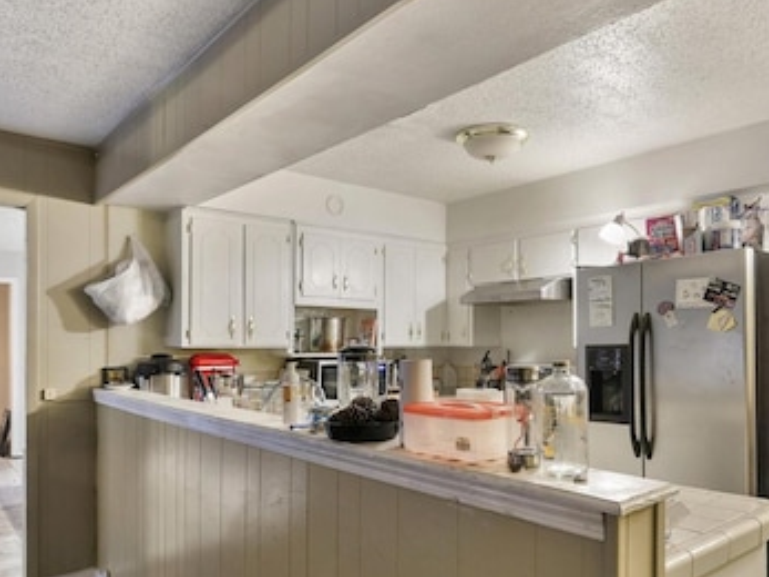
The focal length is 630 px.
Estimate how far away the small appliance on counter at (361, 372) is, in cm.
208.8
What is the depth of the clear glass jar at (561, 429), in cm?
128.9
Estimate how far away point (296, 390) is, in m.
1.902
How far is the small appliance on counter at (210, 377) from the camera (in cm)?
367.8
